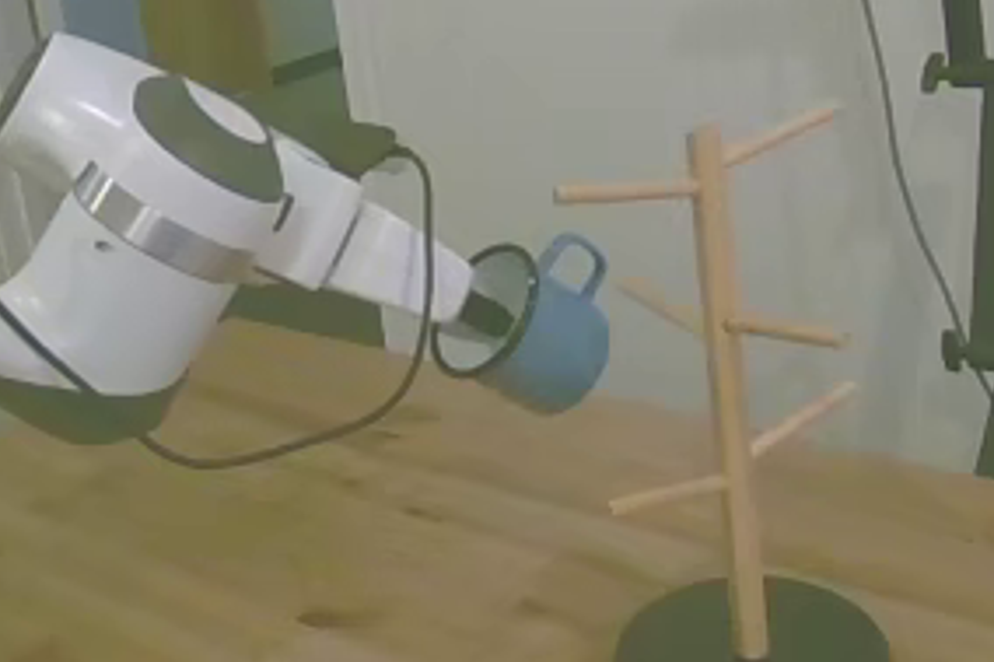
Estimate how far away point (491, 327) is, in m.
0.89
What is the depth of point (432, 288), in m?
0.75
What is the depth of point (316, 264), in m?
0.73
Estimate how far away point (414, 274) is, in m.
0.75
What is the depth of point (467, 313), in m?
0.87
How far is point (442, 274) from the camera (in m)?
0.76
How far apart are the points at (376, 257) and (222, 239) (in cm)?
11.2
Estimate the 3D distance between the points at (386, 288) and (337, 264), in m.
0.03
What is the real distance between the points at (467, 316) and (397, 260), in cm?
14.1
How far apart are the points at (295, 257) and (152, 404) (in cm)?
11.0
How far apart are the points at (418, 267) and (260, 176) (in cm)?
12.5
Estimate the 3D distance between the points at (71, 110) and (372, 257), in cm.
17.5
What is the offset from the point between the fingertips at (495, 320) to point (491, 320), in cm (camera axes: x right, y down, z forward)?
-0.3, -0.1, -1.3
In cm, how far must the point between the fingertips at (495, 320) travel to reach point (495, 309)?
1.5
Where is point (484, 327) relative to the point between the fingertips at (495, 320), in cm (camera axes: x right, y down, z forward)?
-0.7, 0.3, -1.5
